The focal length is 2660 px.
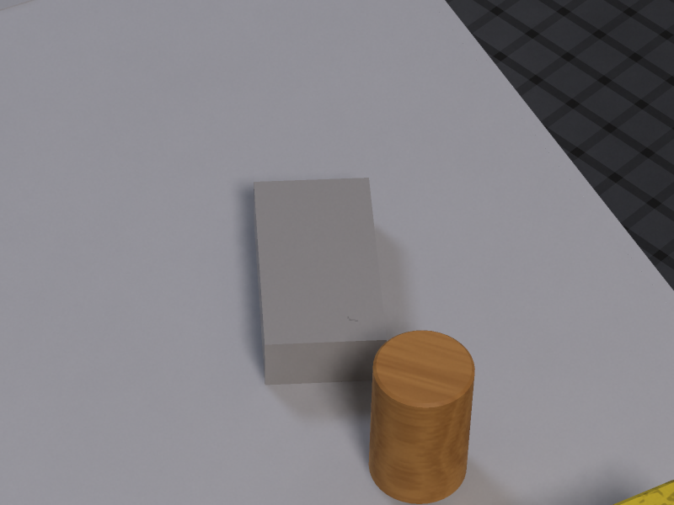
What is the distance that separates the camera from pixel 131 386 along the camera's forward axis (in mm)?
667

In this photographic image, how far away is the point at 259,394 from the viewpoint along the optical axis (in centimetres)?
66.6

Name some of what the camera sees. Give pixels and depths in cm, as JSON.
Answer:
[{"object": "block", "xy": [318, 280], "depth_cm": 67.2}]

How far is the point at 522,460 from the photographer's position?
653 mm

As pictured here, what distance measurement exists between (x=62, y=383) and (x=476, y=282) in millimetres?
111

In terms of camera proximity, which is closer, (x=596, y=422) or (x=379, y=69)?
(x=596, y=422)

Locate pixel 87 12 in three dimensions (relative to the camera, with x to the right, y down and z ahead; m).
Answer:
(-0.072, -0.069, 0.763)

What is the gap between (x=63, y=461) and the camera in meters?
0.651

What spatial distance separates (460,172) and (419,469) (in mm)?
116

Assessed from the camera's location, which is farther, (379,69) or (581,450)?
(379,69)

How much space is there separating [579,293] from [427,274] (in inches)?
1.56

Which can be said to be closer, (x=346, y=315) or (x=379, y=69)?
(x=346, y=315)

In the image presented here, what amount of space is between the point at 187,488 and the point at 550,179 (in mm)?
142

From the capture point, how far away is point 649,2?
2.536 meters

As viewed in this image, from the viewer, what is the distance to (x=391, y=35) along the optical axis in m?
0.758

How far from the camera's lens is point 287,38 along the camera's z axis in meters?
0.757

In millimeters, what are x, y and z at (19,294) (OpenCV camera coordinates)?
(-82, 11, 688)

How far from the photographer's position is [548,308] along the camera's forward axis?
0.688 m
